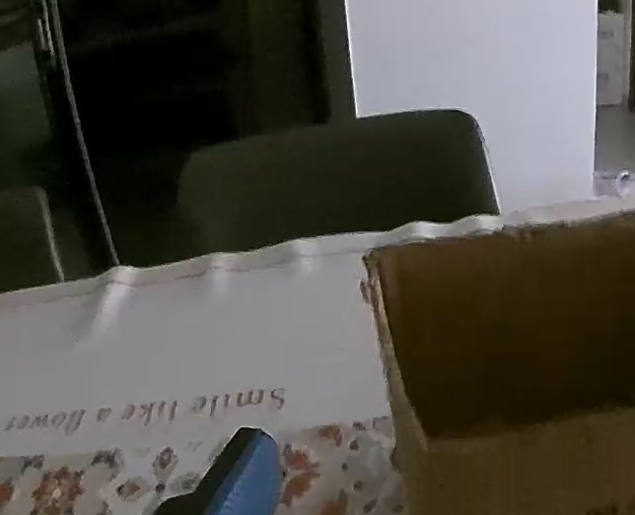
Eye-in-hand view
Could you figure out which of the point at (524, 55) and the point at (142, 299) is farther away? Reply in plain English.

the point at (524, 55)

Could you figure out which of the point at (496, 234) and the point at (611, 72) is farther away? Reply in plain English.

the point at (611, 72)

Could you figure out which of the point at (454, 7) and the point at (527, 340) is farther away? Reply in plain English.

the point at (454, 7)

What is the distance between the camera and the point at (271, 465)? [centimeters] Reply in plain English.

That's 11.5 centimetres.

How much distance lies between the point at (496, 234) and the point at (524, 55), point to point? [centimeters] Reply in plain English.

roughly 116.6 centimetres

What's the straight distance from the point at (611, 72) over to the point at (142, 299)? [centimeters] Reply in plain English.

approx 337.8 centimetres

